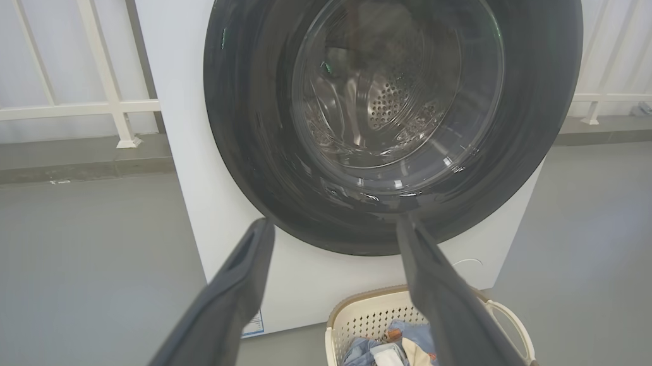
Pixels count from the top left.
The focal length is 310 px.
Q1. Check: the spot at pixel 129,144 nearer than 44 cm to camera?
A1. no

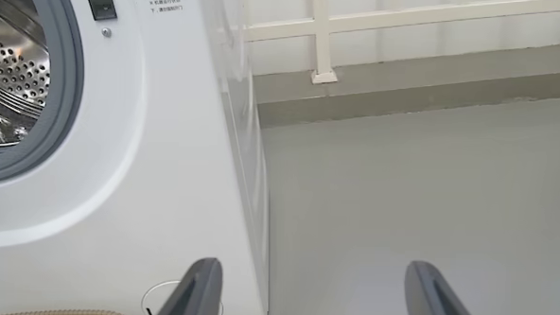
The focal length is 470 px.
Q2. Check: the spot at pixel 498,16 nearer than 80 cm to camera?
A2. no

